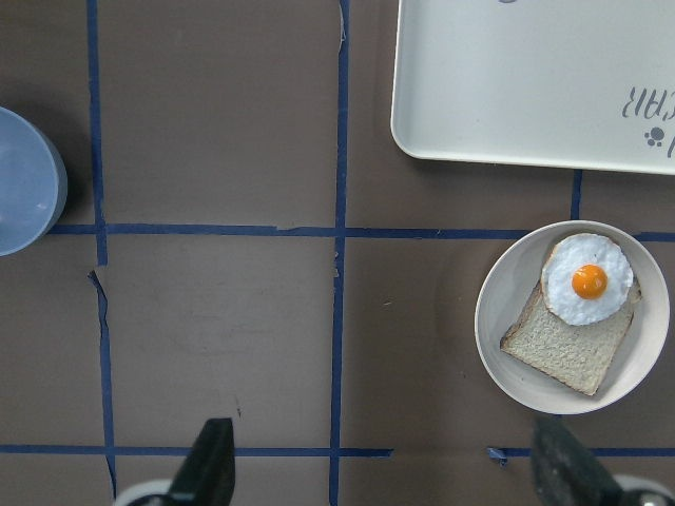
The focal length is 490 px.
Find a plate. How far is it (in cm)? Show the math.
Position in the image: (512, 278)
Endpoints: (572, 221), (572, 413)
Size in pixels = 413 − 221 = 192 px
True size ≈ 19.7 cm
Distance = focal length × true size / size in pixels = 490 × 19.7 / 192 = 50.3 cm
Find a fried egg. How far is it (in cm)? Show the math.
Position in the image: (586, 273)
Endpoints: (560, 316), (612, 241)
Size in pixels = √((612 − 560)² + (316 − 241)²) = 91 px
True size ≈ 9.0 cm
Distance = focal length × true size / size in pixels = 490 × 9.0 / 91 = 48.5 cm
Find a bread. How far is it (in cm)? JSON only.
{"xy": [575, 353], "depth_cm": 49.8}
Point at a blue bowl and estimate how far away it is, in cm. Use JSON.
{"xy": [34, 179], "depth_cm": 47.4}
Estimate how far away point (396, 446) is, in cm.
52.7
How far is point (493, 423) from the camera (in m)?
0.526
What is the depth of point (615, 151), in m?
0.491
